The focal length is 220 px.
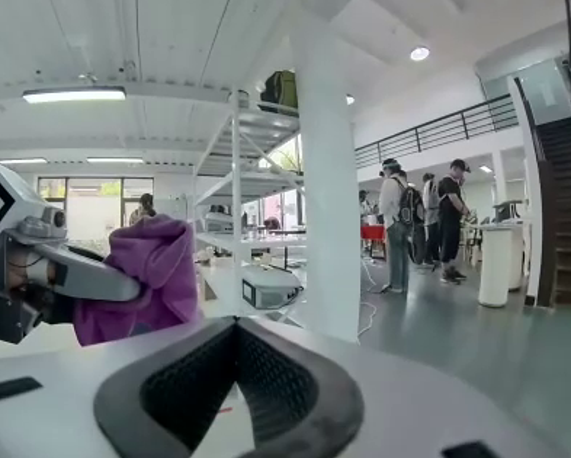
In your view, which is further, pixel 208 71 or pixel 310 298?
pixel 208 71

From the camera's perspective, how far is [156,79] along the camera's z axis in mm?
1948

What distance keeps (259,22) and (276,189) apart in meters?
1.523

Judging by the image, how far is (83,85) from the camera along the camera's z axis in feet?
5.181

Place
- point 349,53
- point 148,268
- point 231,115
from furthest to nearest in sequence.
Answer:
point 349,53 → point 231,115 → point 148,268

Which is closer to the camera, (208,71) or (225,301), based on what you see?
(225,301)

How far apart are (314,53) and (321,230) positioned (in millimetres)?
1132

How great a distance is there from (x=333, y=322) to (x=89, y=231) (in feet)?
17.842

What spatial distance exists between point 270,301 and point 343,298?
432 mm

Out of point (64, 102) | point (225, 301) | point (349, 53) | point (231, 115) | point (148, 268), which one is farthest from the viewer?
point (349, 53)

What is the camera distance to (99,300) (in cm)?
16.5

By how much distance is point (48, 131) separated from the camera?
230.8 centimetres

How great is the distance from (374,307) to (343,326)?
3.276 ft

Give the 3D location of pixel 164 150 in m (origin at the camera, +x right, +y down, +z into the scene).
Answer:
(-2.375, -1.575, 3.790)

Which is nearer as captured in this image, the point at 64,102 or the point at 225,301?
the point at 225,301

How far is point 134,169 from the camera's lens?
419.6 centimetres

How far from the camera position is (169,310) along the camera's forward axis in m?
0.206

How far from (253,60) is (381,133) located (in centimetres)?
623.6

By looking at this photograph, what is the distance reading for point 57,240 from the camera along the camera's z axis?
0.165 metres

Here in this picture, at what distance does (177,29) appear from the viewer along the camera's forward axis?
1.353m

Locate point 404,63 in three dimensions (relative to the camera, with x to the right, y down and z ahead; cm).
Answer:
(387.6, -492.0, 550.7)

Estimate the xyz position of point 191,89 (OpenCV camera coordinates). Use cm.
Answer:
(-111.2, -173.2, 223.7)

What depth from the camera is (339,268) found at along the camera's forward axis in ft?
4.137
